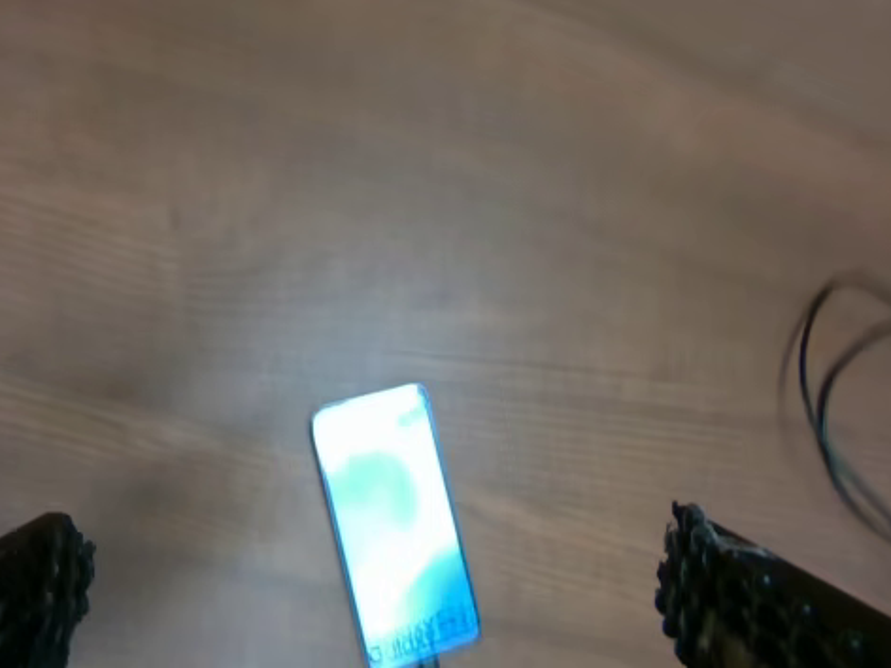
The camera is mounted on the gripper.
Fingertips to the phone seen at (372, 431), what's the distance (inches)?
~11.3 in
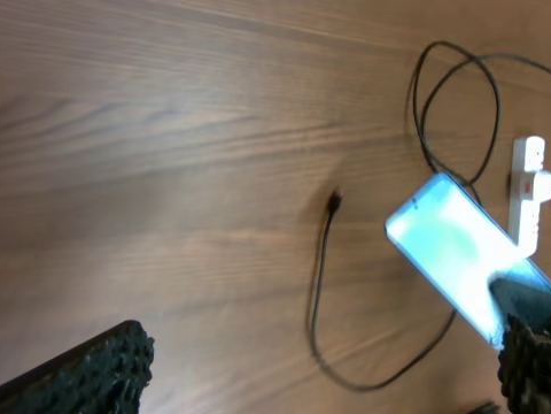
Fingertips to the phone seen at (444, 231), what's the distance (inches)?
~10.0 in
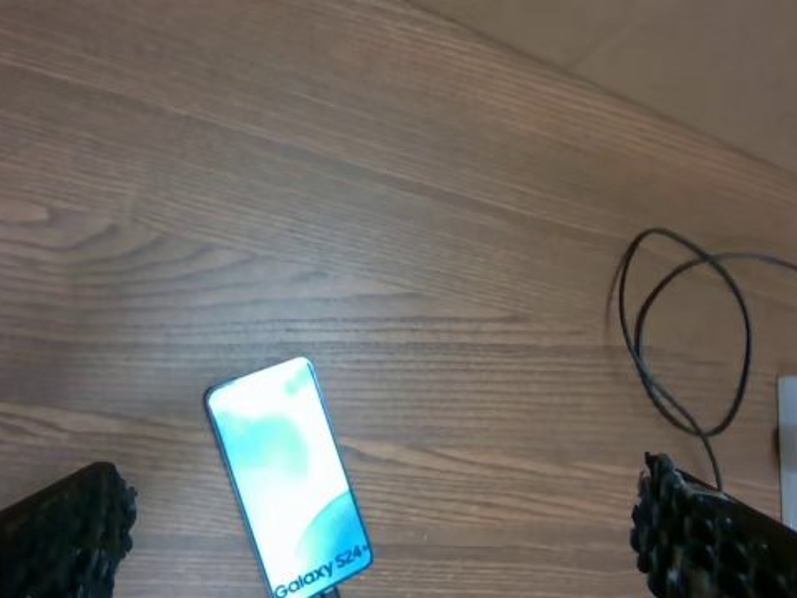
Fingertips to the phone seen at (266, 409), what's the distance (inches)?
~11.4 in
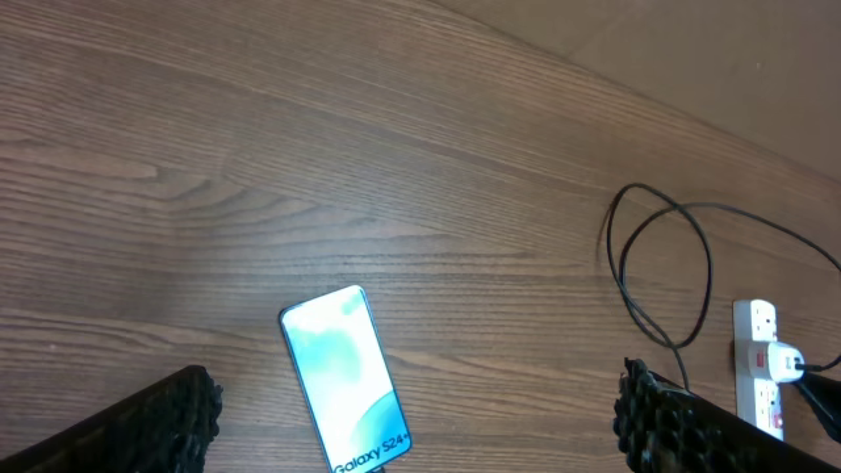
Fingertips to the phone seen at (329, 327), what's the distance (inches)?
~11.5 in
